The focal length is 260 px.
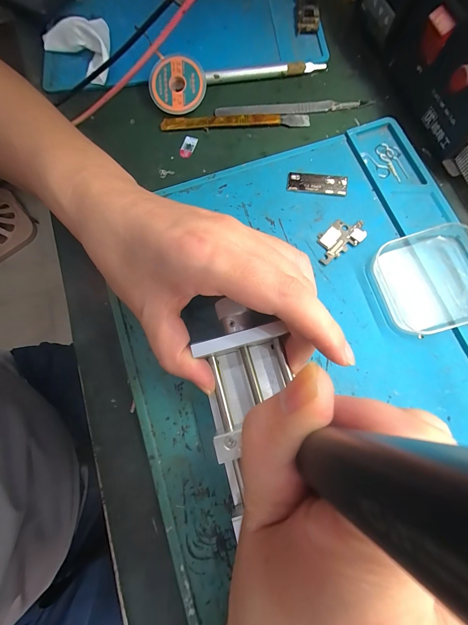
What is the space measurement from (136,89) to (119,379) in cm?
24.3

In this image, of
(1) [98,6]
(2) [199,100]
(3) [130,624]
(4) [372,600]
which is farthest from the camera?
(1) [98,6]

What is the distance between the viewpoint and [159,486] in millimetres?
154

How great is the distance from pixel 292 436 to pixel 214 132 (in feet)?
0.760

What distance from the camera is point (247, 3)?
0.798 ft

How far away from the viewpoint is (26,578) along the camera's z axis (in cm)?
25.4

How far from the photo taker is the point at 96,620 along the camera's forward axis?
337mm

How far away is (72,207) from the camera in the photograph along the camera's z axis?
0.472 ft

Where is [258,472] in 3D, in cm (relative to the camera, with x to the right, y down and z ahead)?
(0.7, 4.9, 8.1)

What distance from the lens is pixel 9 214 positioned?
3.357 ft

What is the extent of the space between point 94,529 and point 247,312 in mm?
400

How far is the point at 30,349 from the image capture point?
43.0 cm

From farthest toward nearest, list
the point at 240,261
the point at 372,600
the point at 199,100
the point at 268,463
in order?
the point at 199,100
the point at 240,261
the point at 268,463
the point at 372,600

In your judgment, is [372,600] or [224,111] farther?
[224,111]

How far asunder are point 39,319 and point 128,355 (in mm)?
1066

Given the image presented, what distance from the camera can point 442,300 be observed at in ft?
0.564

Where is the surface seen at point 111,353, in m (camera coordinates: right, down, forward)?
(-0.082, 0.027, 0.176)

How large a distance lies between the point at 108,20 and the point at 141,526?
424 millimetres

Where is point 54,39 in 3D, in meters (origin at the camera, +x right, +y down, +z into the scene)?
(-0.156, -0.238, 0.230)

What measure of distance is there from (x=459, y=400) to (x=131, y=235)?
211 millimetres

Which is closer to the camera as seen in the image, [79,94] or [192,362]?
[192,362]

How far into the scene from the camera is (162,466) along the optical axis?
0.156m

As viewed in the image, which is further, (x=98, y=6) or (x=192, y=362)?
(x=98, y=6)
